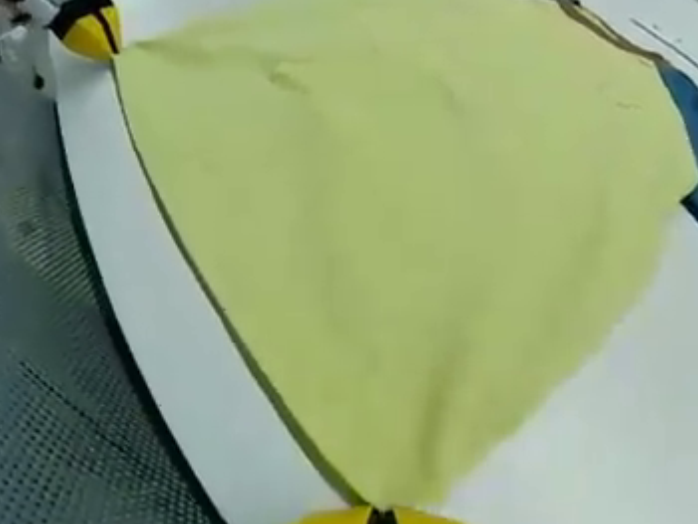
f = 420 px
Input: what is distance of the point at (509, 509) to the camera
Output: I'd say 11.2 cm.
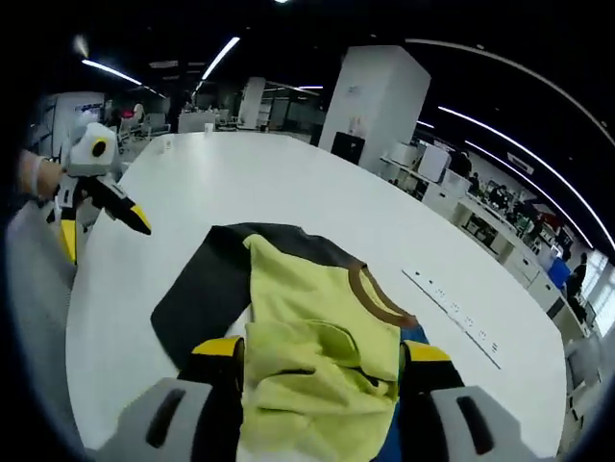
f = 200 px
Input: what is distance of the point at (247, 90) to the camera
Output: I'd say 420.8 cm.
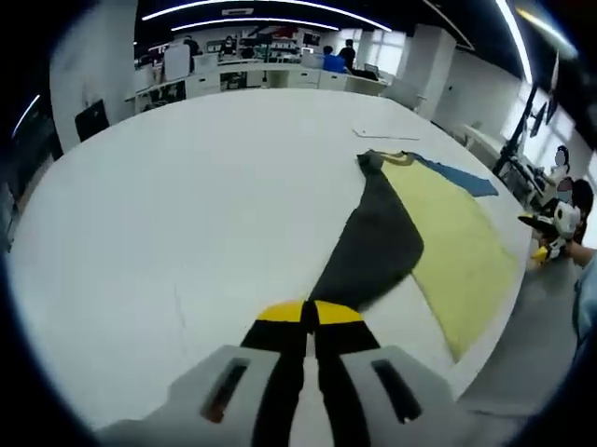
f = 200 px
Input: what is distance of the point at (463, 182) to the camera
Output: I'd say 43.6 cm.
